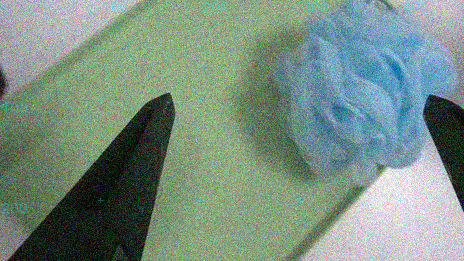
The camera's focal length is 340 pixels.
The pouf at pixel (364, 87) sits 0.228m from the camera.
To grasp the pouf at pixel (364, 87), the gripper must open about 0.118m.
